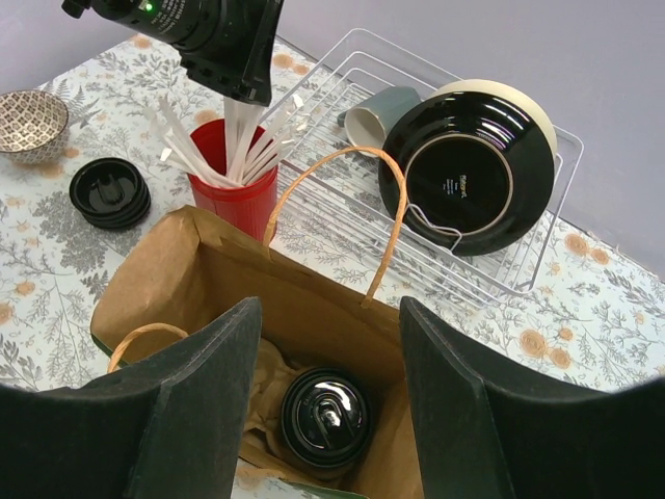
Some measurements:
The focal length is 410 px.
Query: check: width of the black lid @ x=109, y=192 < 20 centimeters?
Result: yes
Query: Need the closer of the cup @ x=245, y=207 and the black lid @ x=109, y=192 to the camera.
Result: the cup
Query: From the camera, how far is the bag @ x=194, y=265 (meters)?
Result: ~0.316 meters
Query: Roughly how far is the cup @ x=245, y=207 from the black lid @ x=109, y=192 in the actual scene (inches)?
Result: ~8.5 inches
